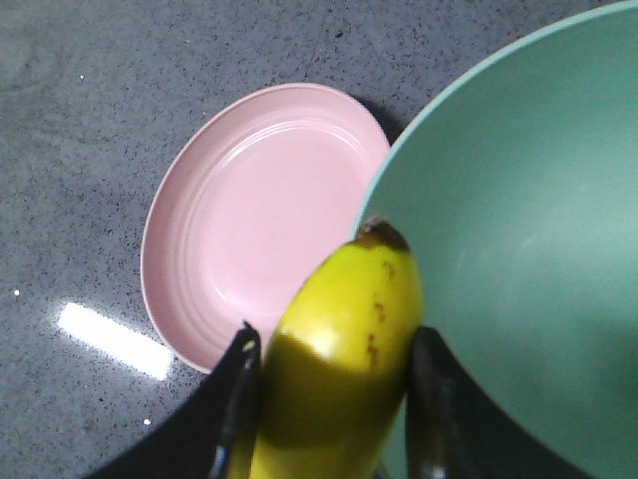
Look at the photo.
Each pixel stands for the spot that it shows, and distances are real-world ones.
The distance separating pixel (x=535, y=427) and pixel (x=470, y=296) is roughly 0.059 m.
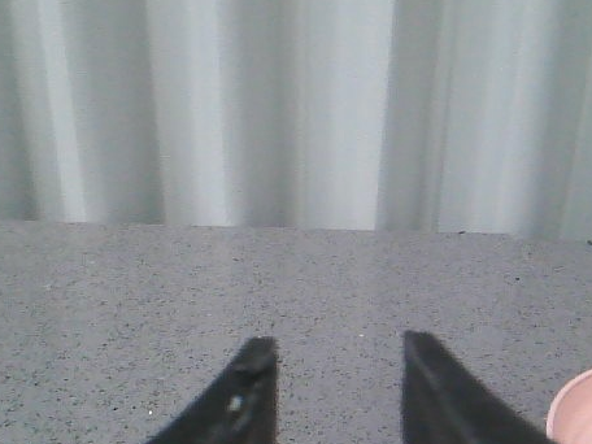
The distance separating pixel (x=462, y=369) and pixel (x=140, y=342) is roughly 0.401 m.
